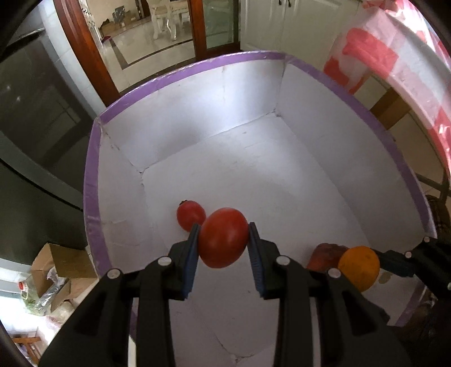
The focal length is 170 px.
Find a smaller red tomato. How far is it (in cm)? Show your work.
Pixel: (191, 216)
Edge pixels: (177, 221), (202, 206)
Apparent size = √((202 − 177)² + (221 − 206)²) = 29 px
Actual size ≈ 3.2 cm
Distance from the camera = focal length × actual size / apparent size = 170 × 3.2 / 29 = 18.8 cm
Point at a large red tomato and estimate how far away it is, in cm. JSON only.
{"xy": [222, 240], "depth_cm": 10.1}
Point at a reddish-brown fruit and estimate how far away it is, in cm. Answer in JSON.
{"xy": [324, 254], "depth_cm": 15.0}
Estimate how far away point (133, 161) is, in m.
0.205
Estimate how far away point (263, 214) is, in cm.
20.4
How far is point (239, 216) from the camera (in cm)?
11.4
